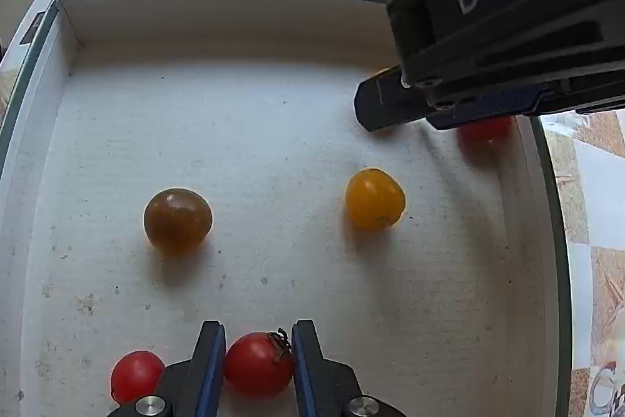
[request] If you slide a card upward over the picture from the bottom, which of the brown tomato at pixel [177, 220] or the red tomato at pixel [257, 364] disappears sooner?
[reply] The red tomato.
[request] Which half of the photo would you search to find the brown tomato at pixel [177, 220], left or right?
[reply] Left.
